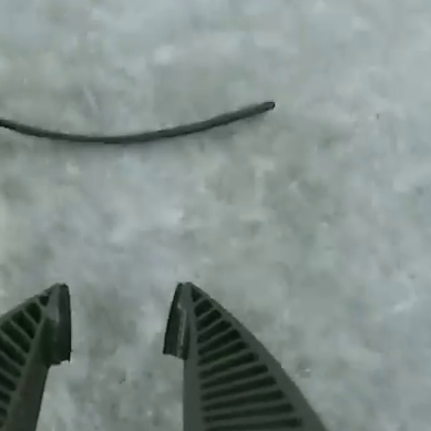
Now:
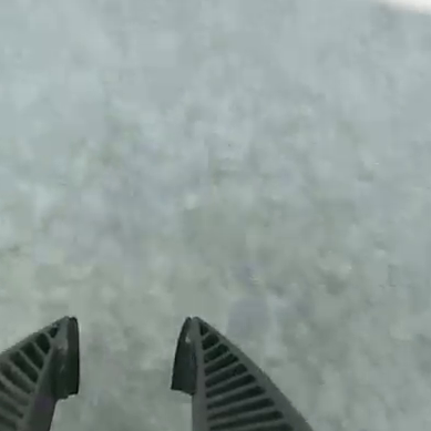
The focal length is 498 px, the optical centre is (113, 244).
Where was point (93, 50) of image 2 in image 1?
out of view
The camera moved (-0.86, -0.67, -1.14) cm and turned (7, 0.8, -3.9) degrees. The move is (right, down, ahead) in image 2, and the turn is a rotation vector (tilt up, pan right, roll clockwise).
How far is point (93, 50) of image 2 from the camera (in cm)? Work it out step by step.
Same point in image 1: out of view, so can't triangulate
Estimated depth ≈ 27.2 cm
